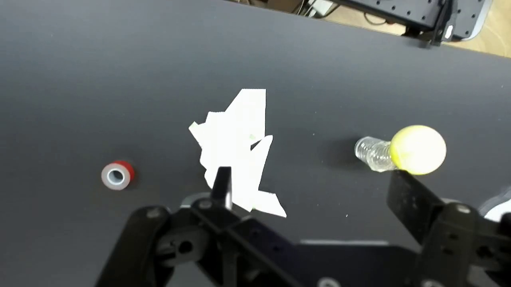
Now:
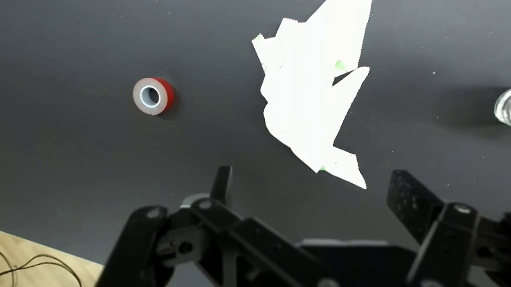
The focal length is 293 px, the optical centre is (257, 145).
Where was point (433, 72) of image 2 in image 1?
[313, 134]
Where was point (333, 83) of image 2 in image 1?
[251, 149]
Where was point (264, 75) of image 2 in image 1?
[201, 149]
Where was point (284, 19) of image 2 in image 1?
[209, 112]
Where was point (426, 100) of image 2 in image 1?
[312, 151]
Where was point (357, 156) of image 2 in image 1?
[276, 194]
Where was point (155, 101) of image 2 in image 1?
[120, 179]
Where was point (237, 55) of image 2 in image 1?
[179, 138]
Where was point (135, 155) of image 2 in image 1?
[106, 223]
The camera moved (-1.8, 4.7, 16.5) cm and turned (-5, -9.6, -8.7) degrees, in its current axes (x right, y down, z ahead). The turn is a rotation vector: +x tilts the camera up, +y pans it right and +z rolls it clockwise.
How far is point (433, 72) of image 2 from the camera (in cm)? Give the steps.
Same point in image 1: (313, 134)
Lens distortion: small
Corrected for the turn = (313, 134) rotated by (5, 9.6, 8.7) degrees = (370, 120)
Parallax in x = 370 − 433 = -63 px
Pixels from centre = 370 − 257 = 113 px
Depth = (focal length × move right − pixels from centre × move ahead) / parallax = (293 × (-1.8) − 113 × 16.5) / (-63) = (-527.4 − 1864.5) / (-63) = -2391.9 / (-63) = 38.0 cm
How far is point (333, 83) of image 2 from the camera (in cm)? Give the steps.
Same point in image 1: (251, 149)
Lens distortion: small
Corrected for the turn = (251, 149) rotated by (5, 9.6, 8.7) degrees = (302, 126)
Parallax in y = 126 − 83 = 43 px
Pixels from centre = 126 − 145 = -19 px
Depth = (focal length × move down − pixels from centre × move ahead) / parallax = (293 × 4.7 − (-19) × 16.5) / 43 = (1377.1 − (-313.5)) / 43 = 1690.6 / 43 = 39.3 cm
